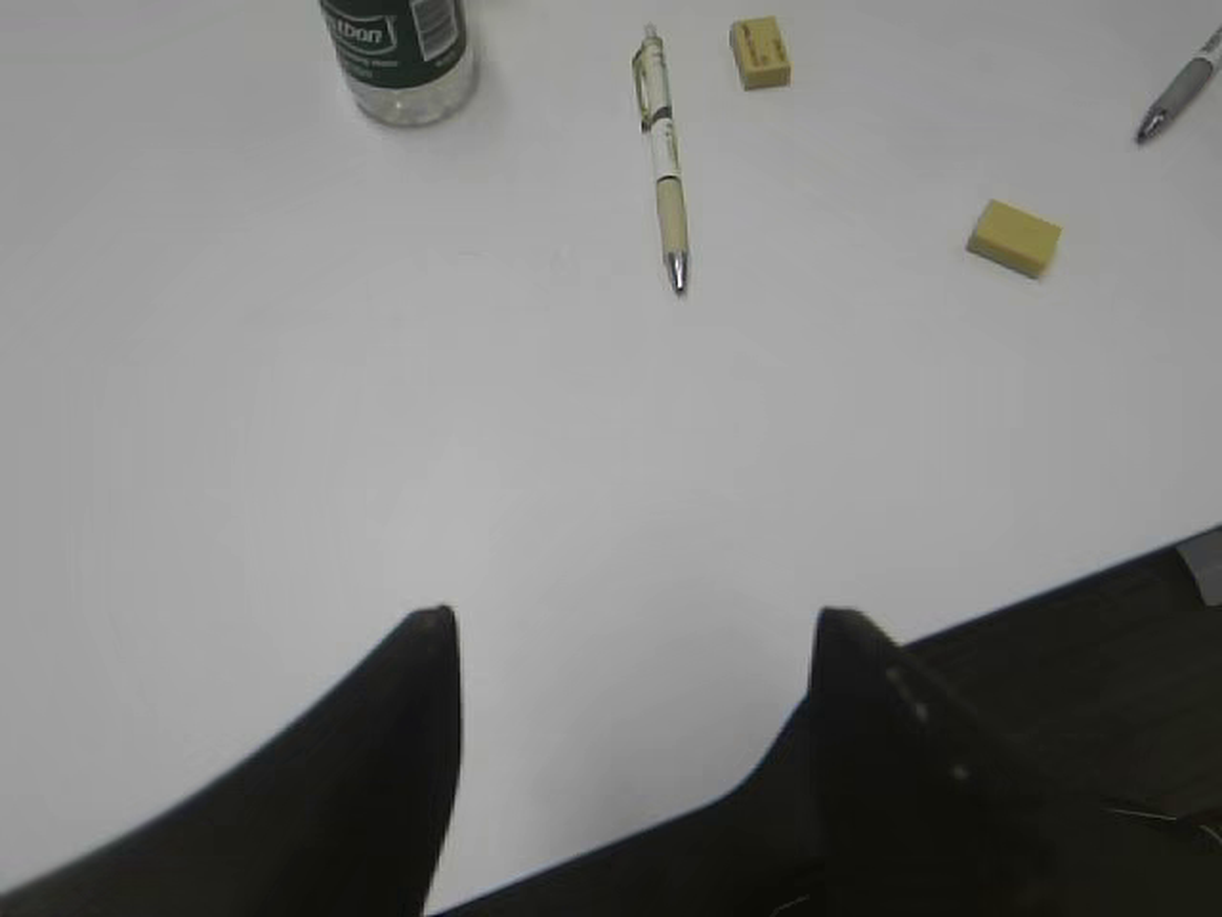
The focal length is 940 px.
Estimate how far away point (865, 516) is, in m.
0.35
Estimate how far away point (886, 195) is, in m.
0.41
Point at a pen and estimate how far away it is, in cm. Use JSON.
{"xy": [652, 62], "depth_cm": 43.2}
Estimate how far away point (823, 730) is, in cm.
11.0
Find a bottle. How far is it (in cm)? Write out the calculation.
Position in the image: (405, 52)
Edges: (340, 63), (474, 63)
Size in the image = 474 - 340 = 134 px
Actual size ≈ 5.7 cm
Distance from the camera = focal length · actual size / size in the image = 940 · 5.7 / 134 = 40.0 cm
